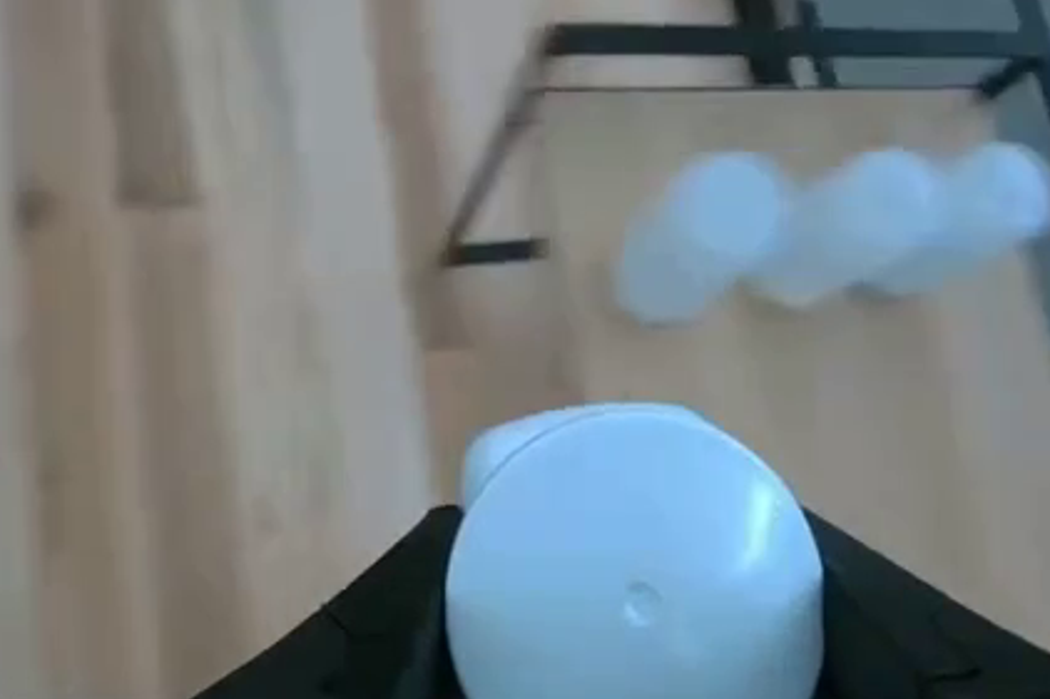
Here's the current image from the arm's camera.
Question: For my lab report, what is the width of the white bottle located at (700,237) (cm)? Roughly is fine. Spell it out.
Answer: Three centimetres

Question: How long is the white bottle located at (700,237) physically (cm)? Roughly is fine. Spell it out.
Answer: Six centimetres

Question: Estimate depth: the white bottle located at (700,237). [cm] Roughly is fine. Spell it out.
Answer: Twenty-two centimetres

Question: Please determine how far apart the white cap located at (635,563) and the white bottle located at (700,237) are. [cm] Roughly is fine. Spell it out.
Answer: Fifteen centimetres

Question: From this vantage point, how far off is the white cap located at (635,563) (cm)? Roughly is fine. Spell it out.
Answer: Eight centimetres

